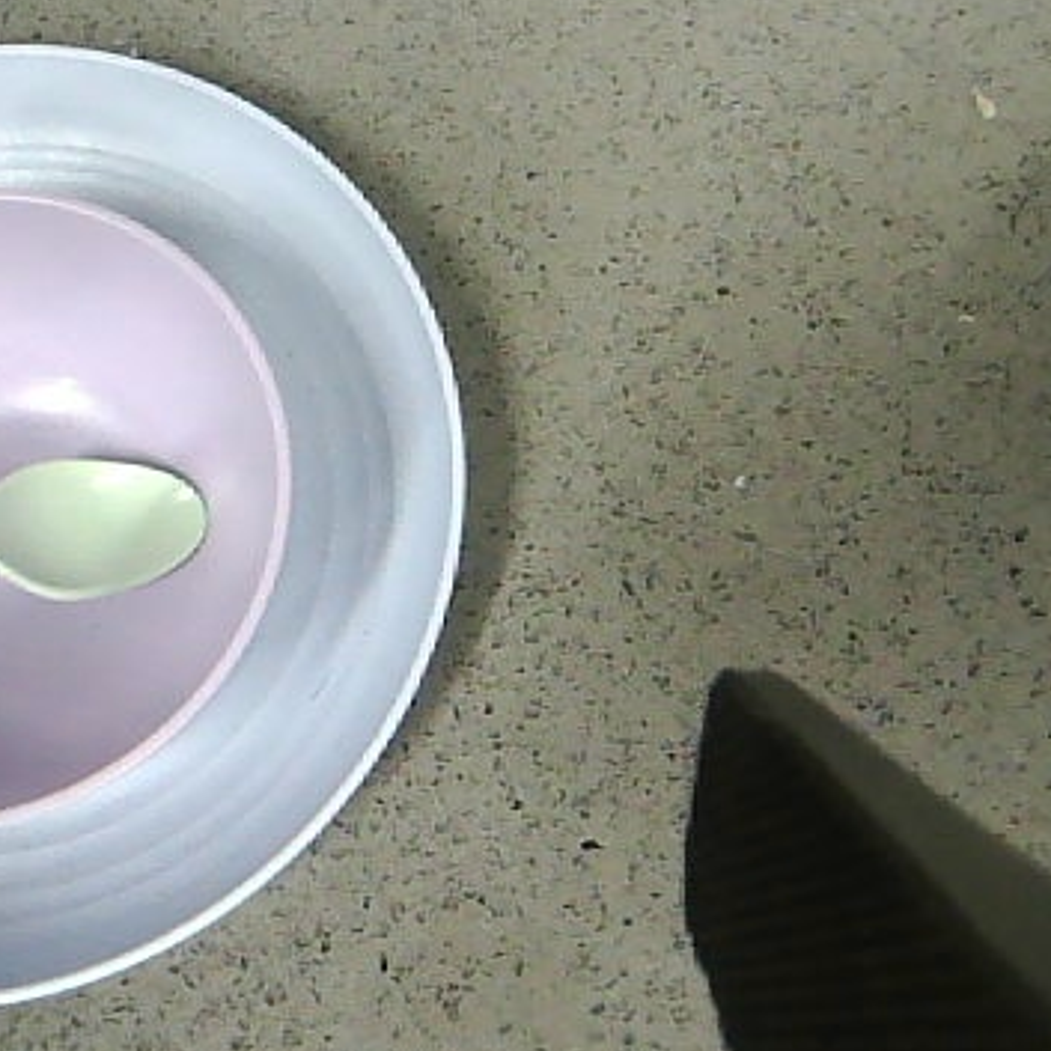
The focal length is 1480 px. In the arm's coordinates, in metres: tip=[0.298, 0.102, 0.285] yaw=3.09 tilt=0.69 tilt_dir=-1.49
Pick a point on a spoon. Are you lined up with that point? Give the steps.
Spoon: at (81, 528)
Going straight down, the gripper lands at: (400, 838)
Error right in the image ~ -0.072 m
Error up in the image ~ 0.066 m
Image right, in the arm's axes = (cos(yaw), sin(yaw)) = (cos(3.09), sin(3.09)) = (-0.999, 0.052)
Image up, in the arm's axes = (-sin(yaw), cos(yaw)) = (-0.052, -0.999)
Move = error right * image right + error up * image up = -0.072 * (-0.999, 0.052) + 0.066 * (-0.052, -0.999) = (0.068, -0.070) m
New position = tip + move = (0.298, 0.102) + (0.068, -0.070) = (0.366, 0.032) m
Length of the move = sqrt(0.068**2 + (-0.070)**2) = 0.098 m
Lined up (within 0.02 m)? 0.098 >= 0.02, so no
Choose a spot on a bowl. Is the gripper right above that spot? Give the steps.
Bowl: at (61, 876)
Going straight down, the gripper lands at: (400, 838)
Error right in the image ~ -0.073 m
Error up in the image ~ -0.009 m
Image right, in the arm's axes = (cos(yaw), sin(yaw)) = (cos(3.09), sin(3.09)) = (-0.999, 0.052)
Image up, in the arm's axes = (-sin(yaw), cos(yaw)) = (-0.052, -0.999)
Move = error right * image right + error up * image up = -0.073 * (-0.999, 0.052) + (-0.009) * (-0.052, -0.999) = (0.073, 0.005) m
New position = tip + move = (0.298, 0.102) + (0.073, 0.005) = (0.371, 0.107) m
Length of the move = sqrt(0.073**2 + 0.005**2) = 0.073 m
Lined up (within 0.02 m)? 0.073 >= 0.02, so no
